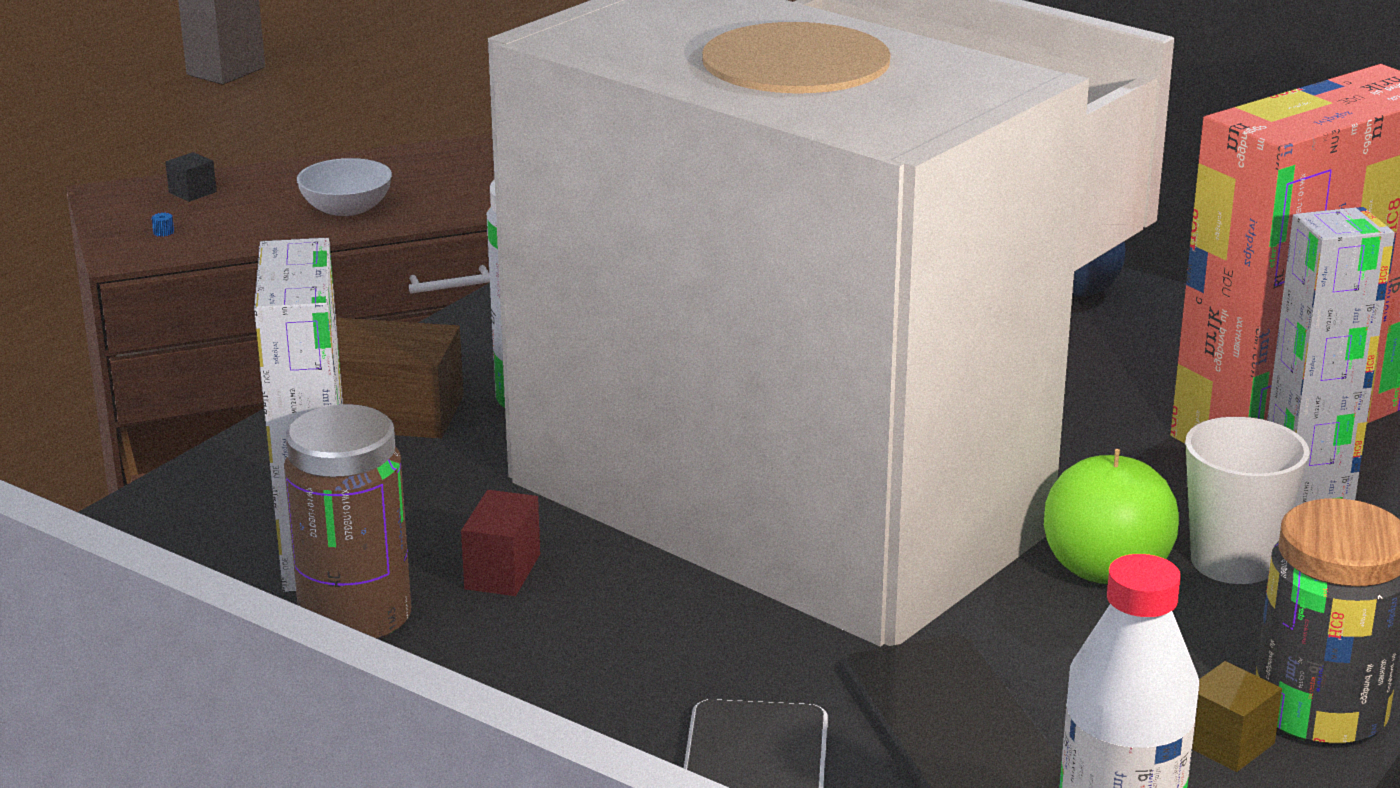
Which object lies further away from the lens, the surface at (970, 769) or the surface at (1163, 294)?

The surface at (1163, 294).

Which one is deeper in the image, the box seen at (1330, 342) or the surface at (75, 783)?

The box seen at (1330, 342).

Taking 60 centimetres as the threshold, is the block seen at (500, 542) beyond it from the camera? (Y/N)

Y.

